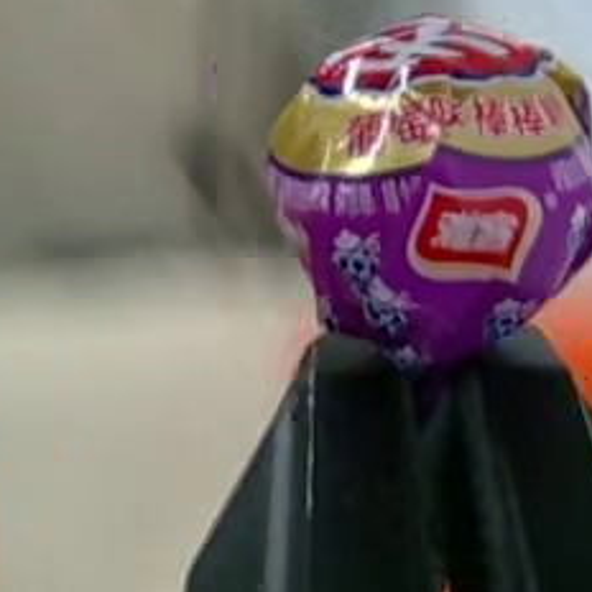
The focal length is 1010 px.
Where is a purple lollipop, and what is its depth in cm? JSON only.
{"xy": [440, 190], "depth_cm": 7.6}
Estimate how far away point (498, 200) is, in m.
0.077
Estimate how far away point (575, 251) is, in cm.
8.2
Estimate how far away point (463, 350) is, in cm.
8.1
